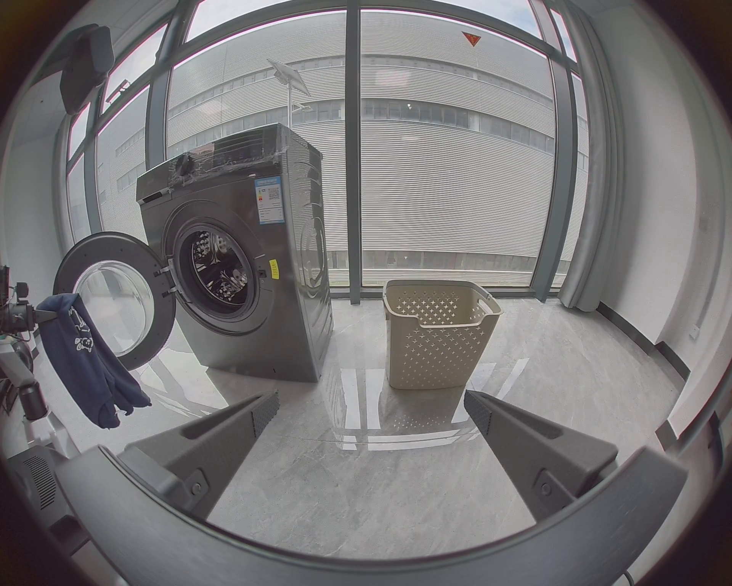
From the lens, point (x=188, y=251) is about 53.1 cm away.
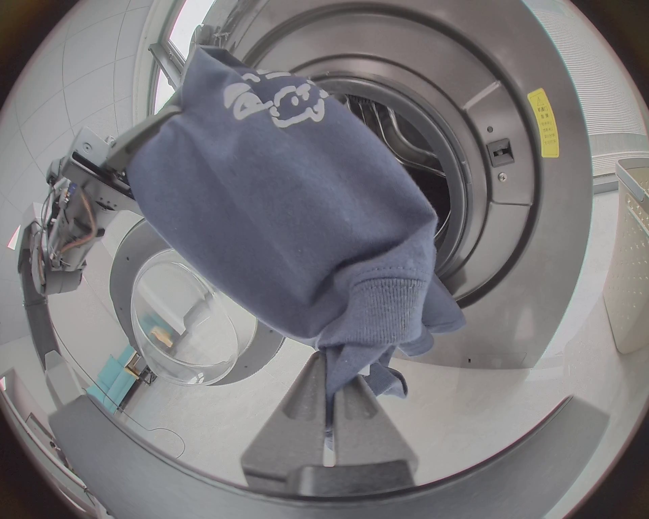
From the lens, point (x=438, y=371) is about 35.5 cm away.
